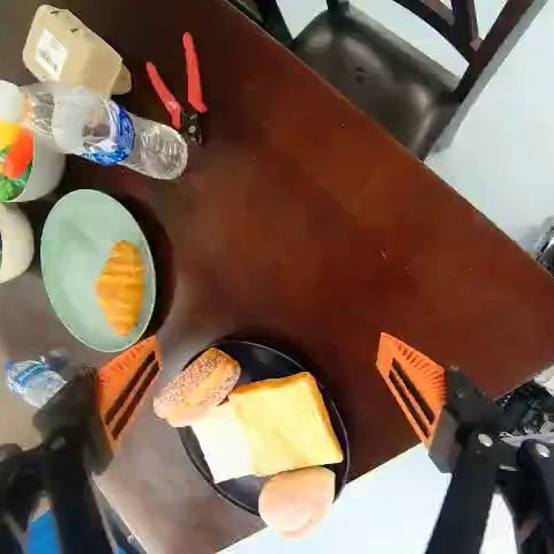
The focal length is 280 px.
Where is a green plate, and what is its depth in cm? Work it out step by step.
Position in the image: (73, 316)
Edges: (85, 190), (110, 352)
Apparent size = sqrt((110 - 85)**2 + (352 - 190)**2) = 164 px
True size ~ 25.4 cm
Depth = focal length * true size / apparent size = 280 * 25.4 / 164 = 43.4 cm
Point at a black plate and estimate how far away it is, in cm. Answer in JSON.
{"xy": [339, 471], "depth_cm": 32.5}
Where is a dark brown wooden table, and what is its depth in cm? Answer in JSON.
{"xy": [270, 208], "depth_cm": 32.3}
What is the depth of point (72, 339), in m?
0.507
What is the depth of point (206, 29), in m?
0.316
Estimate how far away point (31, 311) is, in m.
0.542
